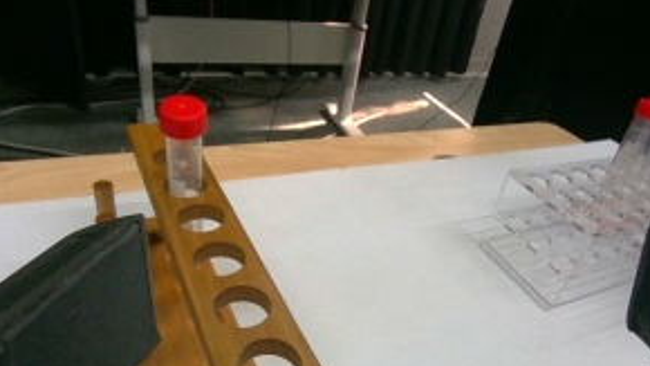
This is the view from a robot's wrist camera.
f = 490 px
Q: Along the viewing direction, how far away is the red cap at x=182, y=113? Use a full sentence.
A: The picture puts the red cap at x=182, y=113 at a depth of 8.5 inches.
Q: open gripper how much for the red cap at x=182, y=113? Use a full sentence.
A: The red cap at x=182, y=113 is approximately 0.8 inches in width.
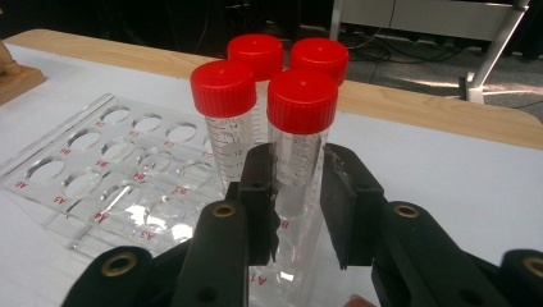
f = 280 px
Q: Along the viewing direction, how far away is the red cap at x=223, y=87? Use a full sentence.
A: The picture puts the red cap at x=223, y=87 at a depth of 3.3 inches.
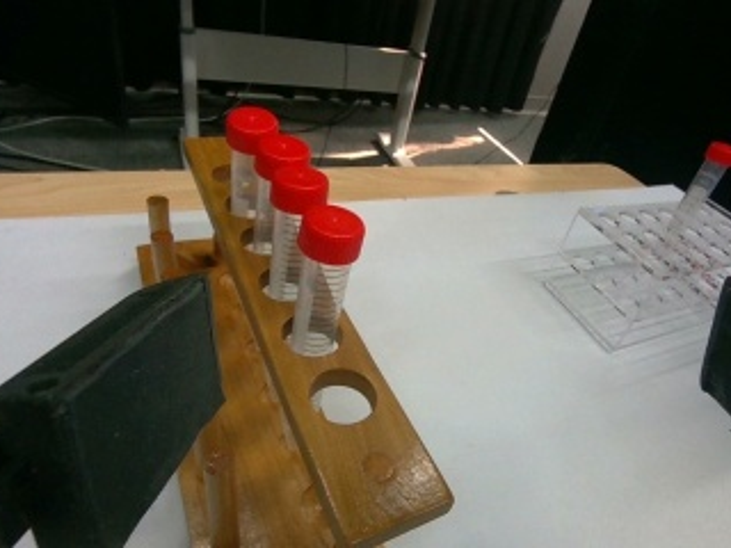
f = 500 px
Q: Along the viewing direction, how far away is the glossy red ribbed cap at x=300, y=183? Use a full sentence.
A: The picture puts the glossy red ribbed cap at x=300, y=183 at a depth of 6.9 inches.
